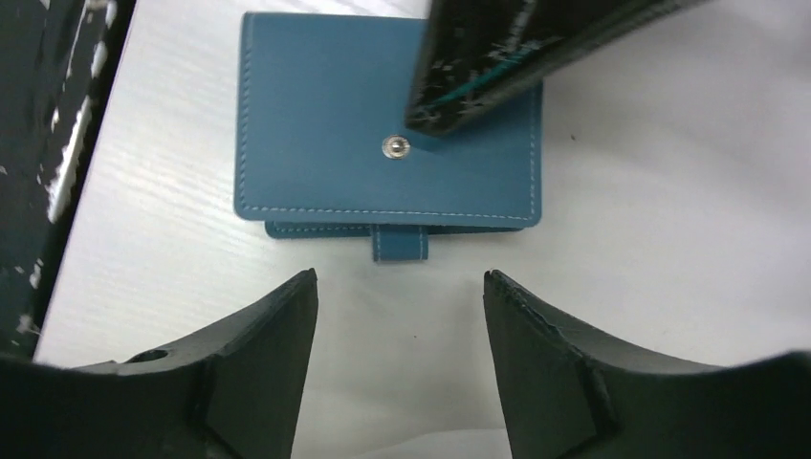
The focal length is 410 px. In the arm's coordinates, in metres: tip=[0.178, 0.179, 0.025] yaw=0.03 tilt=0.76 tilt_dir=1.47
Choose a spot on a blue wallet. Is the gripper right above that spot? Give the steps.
Blue wallet: pixel (344, 176)
Going straight down, the gripper lands at: (393, 265)
Offset right in the picture ~ -0.019 m
Offset up in the picture ~ 0.037 m
Picture right, in the arm's axes = (cos(yaw), sin(yaw)) = (cos(0.03), sin(0.03)) = (1.000, 0.030)
Picture up, in the arm's axes = (-sin(yaw), cos(yaw)) = (-0.030, 1.000)
Move = offset right * picture right + offset up * picture up = -0.019 * (1.000, 0.030) + 0.037 * (-0.030, 1.000) = (-0.020, 0.036) m
New position = tip + move = (0.178, 0.179) + (-0.020, 0.036) = (0.158, 0.215) m
Length of the move = sqrt((-0.020)**2 + 0.036**2) = 0.041 m
Lined up (within 0.02 m)? 0.041 >= 0.02, so no
